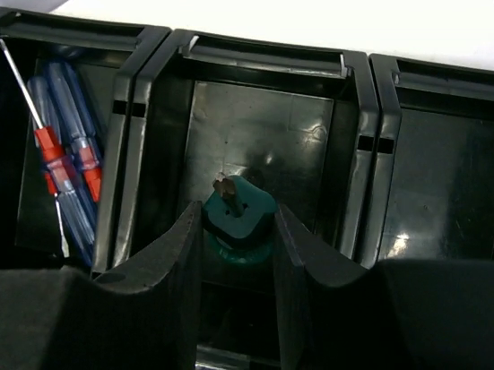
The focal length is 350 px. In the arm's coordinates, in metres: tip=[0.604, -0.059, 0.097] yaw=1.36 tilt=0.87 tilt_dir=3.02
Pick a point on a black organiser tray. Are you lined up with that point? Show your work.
Black organiser tray: pixel (2, 217)
Going straight down, the gripper lands at: (236, 212)
Offset right in the picture ≈ -0.178 m
Offset up in the picture ≈ -0.017 m
Picture right, in the arm's axes = (cos(yaw), sin(yaw)) = (cos(1.36), sin(1.36)) = (0.209, 0.978)
Picture up, in the arm's axes = (-sin(yaw), cos(yaw)) = (-0.978, 0.209)
Move = offset right · picture right + offset up · picture up = -0.178 · (0.209, 0.978) + (-0.017) · (-0.978, 0.209) = (-0.021, -0.178) m
New position = tip + move = (0.604, -0.059) + (-0.021, -0.178) = (0.583, -0.237) m
Length of the move = √((-0.021)² + (-0.178)²) = 0.179 m
Lined up (within 0.02 m)? 0.179 ≥ 0.02, so no
